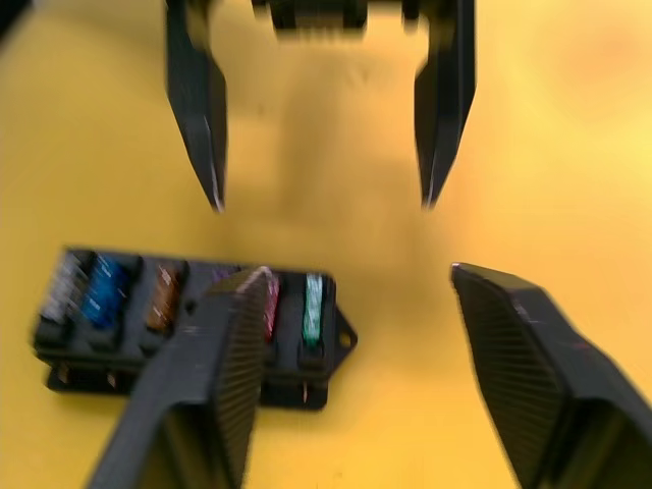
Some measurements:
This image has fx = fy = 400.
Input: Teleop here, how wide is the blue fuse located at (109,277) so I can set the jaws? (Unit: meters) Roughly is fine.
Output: 0.01 m
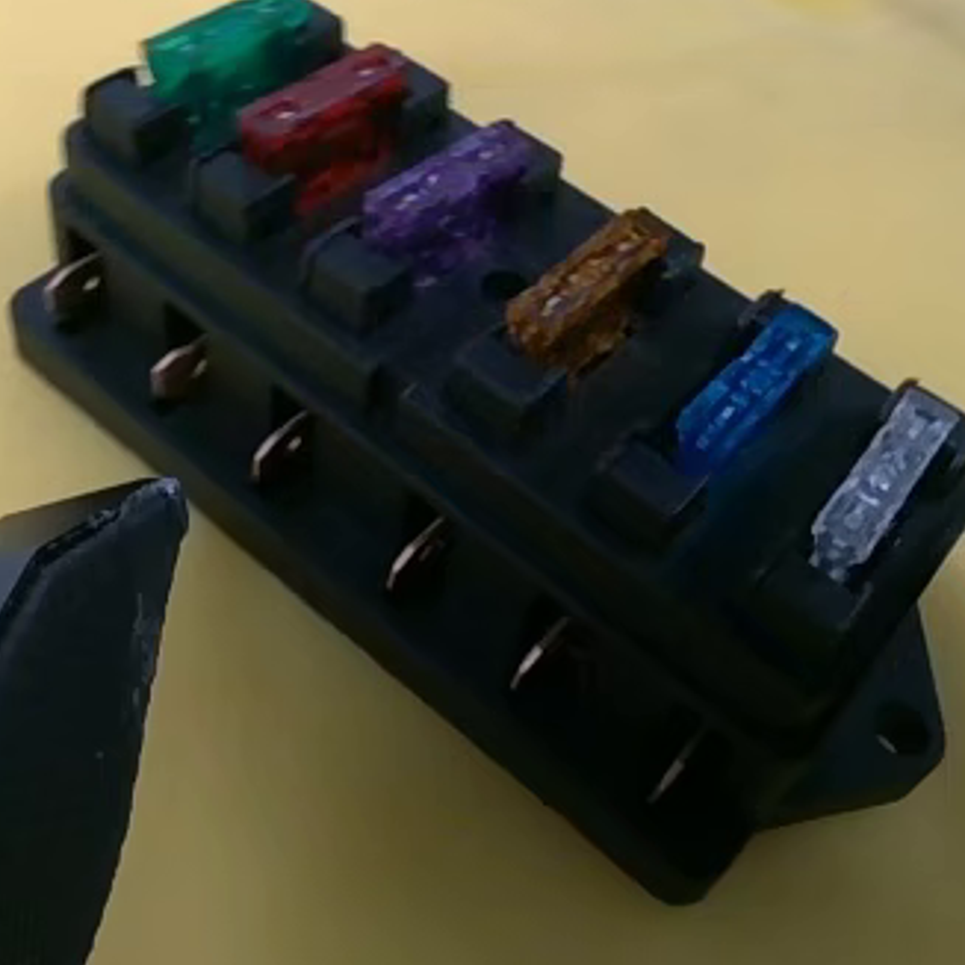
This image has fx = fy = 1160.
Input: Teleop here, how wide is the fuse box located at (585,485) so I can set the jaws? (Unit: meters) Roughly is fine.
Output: 0.05 m
